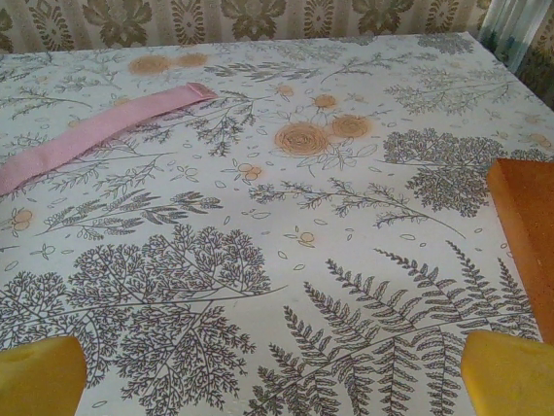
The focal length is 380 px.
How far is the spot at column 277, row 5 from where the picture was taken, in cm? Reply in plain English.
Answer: The depth of the spot at column 277, row 5 is 40.1 centimetres.
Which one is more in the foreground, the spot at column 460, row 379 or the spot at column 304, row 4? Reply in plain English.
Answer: The spot at column 460, row 379 and the spot at column 304, row 4 differ in depth, and the closer of them is the spot at column 460, row 379.
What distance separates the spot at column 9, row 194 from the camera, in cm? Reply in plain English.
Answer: In camera coordinates, the spot at column 9, row 194 has a depth of 24.2 centimetres.
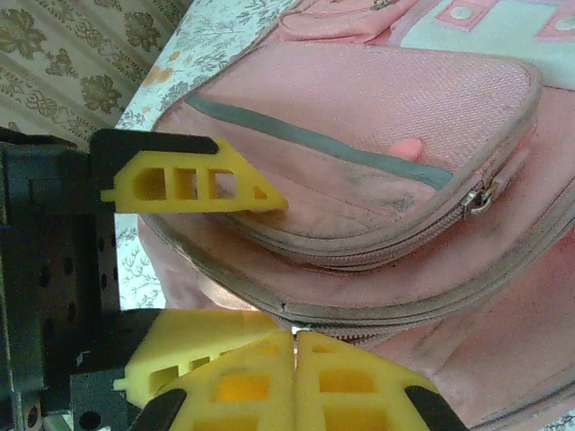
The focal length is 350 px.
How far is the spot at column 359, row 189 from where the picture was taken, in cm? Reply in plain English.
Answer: The depth of the spot at column 359, row 189 is 14.2 centimetres.
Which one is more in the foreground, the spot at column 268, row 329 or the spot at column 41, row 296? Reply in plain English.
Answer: The spot at column 268, row 329 and the spot at column 41, row 296 differ in depth, and the closer of them is the spot at column 41, row 296.
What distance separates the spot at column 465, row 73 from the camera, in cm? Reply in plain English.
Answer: In camera coordinates, the spot at column 465, row 73 has a depth of 16.8 centimetres.
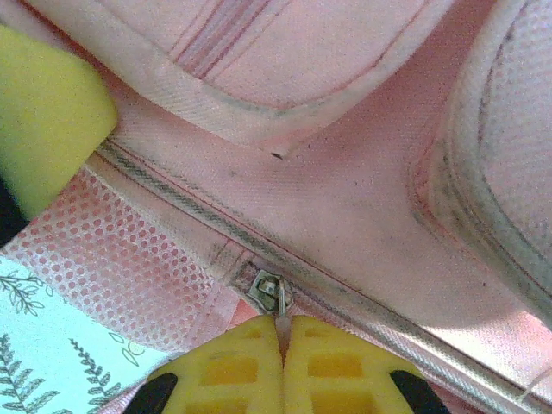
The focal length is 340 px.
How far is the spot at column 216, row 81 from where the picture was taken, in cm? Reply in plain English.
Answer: The depth of the spot at column 216, row 81 is 8.1 centimetres.
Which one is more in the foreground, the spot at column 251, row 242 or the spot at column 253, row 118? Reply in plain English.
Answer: The spot at column 251, row 242 and the spot at column 253, row 118 differ in depth, and the closer of them is the spot at column 253, row 118.
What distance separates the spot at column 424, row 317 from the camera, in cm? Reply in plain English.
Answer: In camera coordinates, the spot at column 424, row 317 has a depth of 10.5 centimetres.
